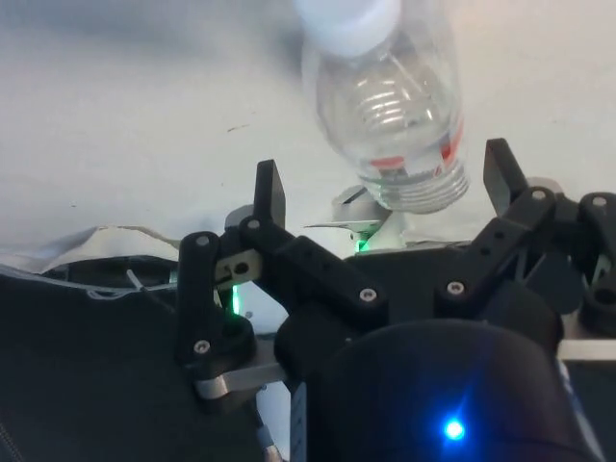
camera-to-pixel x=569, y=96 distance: 37.3 cm.
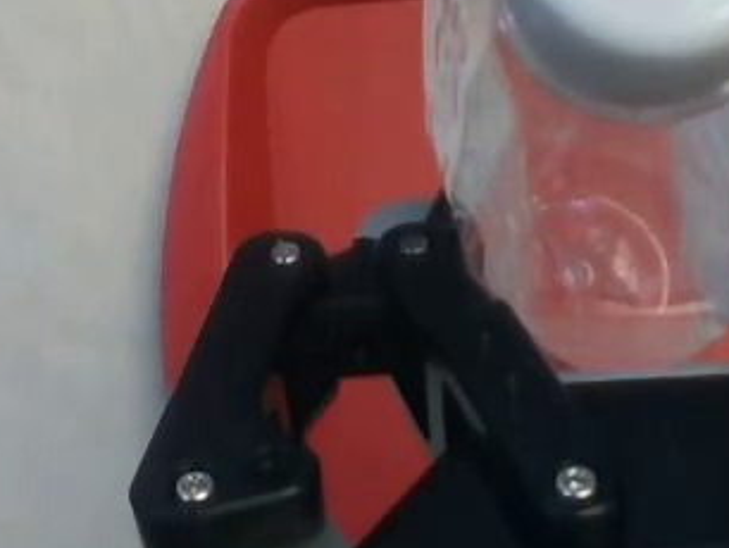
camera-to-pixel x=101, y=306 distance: 50.3 cm.
